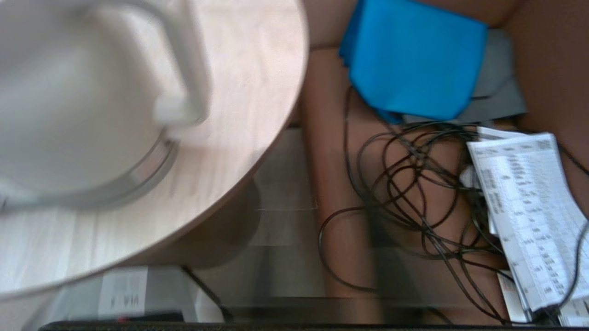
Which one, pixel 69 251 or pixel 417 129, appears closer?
pixel 69 251

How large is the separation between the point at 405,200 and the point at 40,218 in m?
0.57

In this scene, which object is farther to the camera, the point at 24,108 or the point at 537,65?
the point at 537,65

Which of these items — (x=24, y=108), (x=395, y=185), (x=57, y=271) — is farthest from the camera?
(x=395, y=185)

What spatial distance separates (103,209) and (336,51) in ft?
2.18

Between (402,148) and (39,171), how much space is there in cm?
61.9

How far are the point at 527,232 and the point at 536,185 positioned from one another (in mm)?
98

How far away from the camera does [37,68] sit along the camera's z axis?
0.15m

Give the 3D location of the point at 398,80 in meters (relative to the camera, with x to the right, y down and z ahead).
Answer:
(0.218, -0.183, 0.625)

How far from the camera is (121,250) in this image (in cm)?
25.8

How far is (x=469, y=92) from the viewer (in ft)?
2.14

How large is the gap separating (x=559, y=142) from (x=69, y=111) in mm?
815

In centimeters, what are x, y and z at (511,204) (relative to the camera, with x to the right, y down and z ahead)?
(40.5, 7.1, 54.9)

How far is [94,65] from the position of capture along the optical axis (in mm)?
167

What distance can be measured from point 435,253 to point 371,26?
46.4 cm

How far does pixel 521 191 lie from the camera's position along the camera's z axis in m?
0.56

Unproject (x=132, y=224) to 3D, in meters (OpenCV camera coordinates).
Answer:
(-0.148, 0.052, 0.267)

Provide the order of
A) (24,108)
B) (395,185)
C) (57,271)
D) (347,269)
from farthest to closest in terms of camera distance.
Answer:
1. (395,185)
2. (347,269)
3. (57,271)
4. (24,108)

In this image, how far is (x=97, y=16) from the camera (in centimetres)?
16.0

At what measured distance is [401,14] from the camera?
0.60 m

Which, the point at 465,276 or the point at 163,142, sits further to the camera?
the point at 465,276

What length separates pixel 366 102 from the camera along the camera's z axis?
632mm

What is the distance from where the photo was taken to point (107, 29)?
0.555 feet
